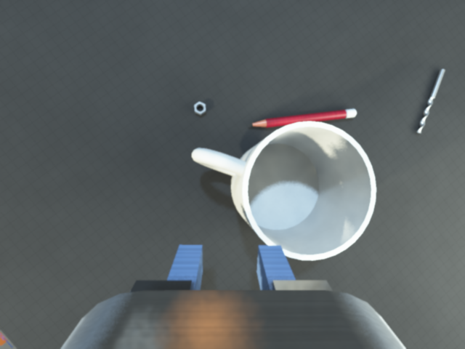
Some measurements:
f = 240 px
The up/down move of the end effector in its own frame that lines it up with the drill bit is 9.7 centimeters up.
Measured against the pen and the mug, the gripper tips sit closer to the mug.
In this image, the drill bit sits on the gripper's right.
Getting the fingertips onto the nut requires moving 2.5 centimeters to the left, 8.3 centimeters up and 9.7 centimeters forward.
